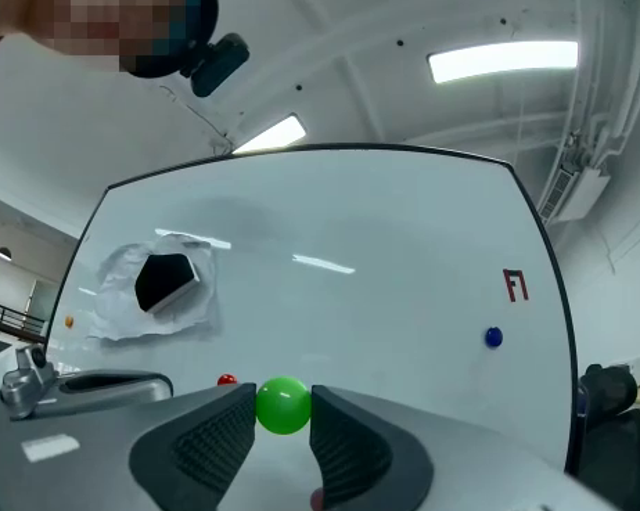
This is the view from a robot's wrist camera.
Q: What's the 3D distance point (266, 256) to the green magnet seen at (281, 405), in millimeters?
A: They're about 261 millimeters apart.
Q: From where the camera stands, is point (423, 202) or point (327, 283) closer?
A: Going with point (327, 283).
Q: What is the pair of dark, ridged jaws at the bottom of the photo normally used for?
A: They are used for gripping and holding objects.
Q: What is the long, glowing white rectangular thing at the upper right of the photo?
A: A ceiling light
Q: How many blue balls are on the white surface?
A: There is one blue ball on the white surface.
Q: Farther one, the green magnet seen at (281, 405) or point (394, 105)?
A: The farther one is point (394, 105).
